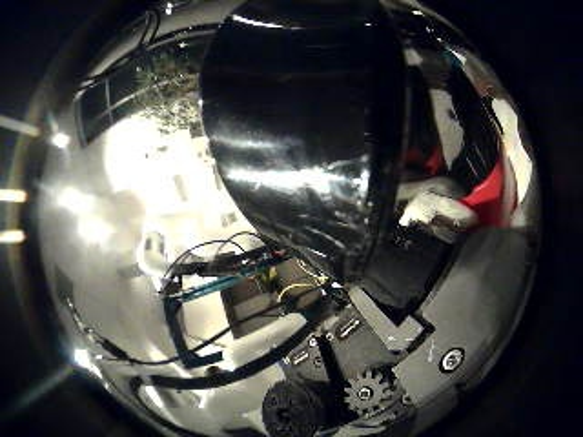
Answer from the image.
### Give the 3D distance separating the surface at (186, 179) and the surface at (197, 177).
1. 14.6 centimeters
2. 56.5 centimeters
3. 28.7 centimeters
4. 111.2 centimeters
3

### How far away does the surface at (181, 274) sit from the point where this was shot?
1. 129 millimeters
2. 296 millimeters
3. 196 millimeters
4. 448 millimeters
2

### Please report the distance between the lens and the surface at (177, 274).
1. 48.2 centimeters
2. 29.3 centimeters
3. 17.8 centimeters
2

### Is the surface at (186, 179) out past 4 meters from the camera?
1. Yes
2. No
2

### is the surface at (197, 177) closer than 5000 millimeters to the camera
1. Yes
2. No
1

